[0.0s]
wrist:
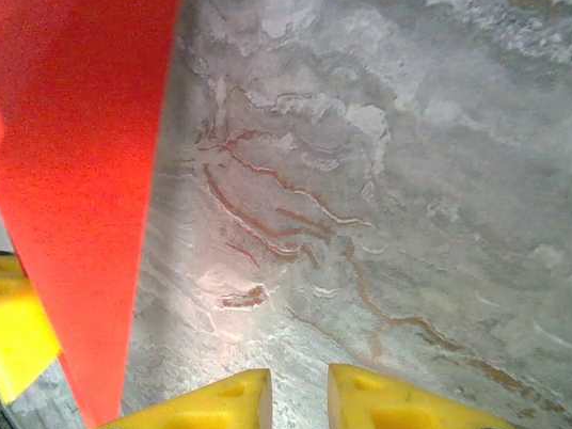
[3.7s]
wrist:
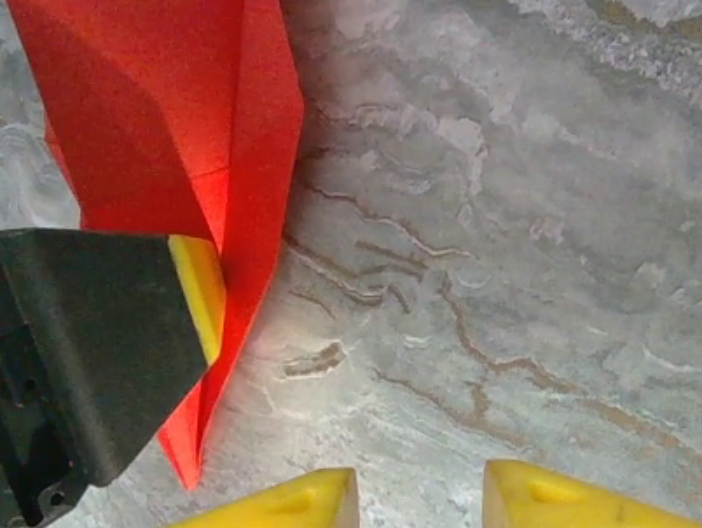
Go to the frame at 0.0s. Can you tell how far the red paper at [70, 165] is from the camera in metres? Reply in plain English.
The red paper at [70, 165] sits 0.135 m from the camera.

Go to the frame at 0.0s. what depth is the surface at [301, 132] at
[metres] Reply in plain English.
The range from the camera to the surface at [301, 132] is 0.120 m.

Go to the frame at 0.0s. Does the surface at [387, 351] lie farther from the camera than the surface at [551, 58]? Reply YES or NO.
YES

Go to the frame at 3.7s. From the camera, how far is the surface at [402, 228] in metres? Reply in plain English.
The camera sees the surface at [402, 228] at a depth of 0.161 m.

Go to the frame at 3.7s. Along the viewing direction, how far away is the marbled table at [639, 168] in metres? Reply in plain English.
The camera sees the marbled table at [639, 168] at a depth of 0.121 m.

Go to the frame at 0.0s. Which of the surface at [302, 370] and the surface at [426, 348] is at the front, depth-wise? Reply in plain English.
Of the surface at [302, 370] and the surface at [426, 348], the lower depth value goes to the surface at [426, 348].

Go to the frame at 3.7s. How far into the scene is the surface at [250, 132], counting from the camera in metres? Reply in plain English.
Relative to the camera, the surface at [250, 132] sits at a depth of 0.182 m.

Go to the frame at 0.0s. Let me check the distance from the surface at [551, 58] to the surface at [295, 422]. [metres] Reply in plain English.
From the surface at [551, 58] to the surface at [295, 422] it is 0.120 m.

